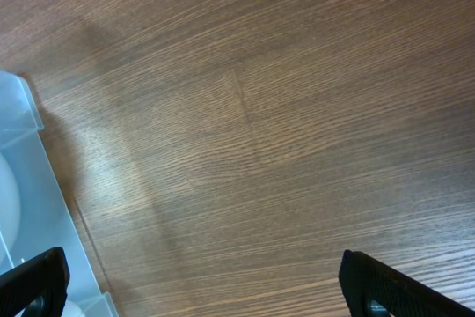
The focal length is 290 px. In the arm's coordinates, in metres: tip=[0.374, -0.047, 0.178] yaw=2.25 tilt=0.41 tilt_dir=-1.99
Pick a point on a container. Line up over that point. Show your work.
Container: pixel (1, 218)
Going straight down, the gripper lands at: (249, 180)
Offset right in the picture ~ -0.201 m
Offset up in the picture ~ -0.026 m
Picture right, in the arm's axes = (cos(yaw), sin(yaw)) = (cos(2.25), sin(2.25)) = (-0.628, 0.778)
Picture up, in the arm's axes = (-sin(yaw), cos(yaw)) = (-0.778, -0.628)
Move = offset right * picture right + offset up * picture up = -0.201 * (-0.628, 0.778) + (-0.026) * (-0.778, -0.628) = (0.146, -0.140) m
Goal = tip + move = (0.374, -0.047) + (0.146, -0.140) = (0.520, -0.187) m
Length of the move = sqrt(0.146**2 + (-0.140)**2) = 0.202 m
Lined up already (within 0.02 m)? 0.202 >= 0.02, so no
